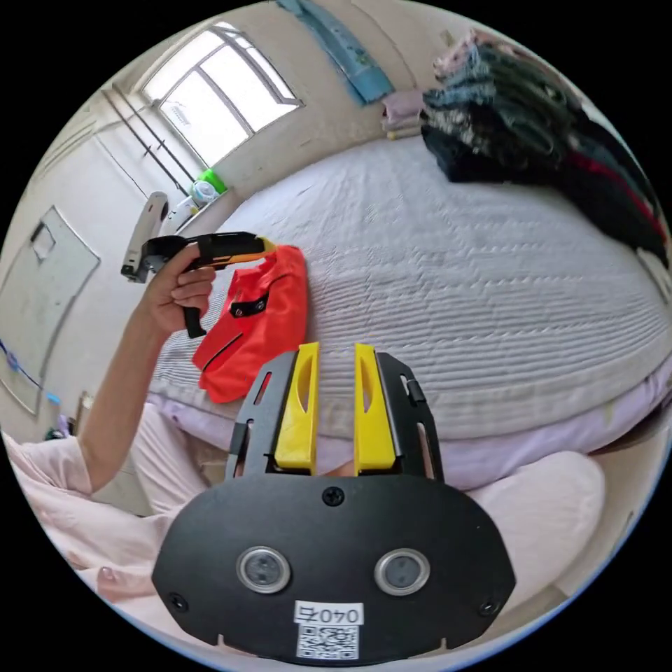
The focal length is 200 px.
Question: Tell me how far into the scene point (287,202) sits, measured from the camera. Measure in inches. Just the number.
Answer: 29.8

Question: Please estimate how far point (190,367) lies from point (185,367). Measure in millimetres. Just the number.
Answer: 30

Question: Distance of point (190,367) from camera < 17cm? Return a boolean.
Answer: false

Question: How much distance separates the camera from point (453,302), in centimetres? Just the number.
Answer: 19.2

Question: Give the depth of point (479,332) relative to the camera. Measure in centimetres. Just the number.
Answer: 16.6

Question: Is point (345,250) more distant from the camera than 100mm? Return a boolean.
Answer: true

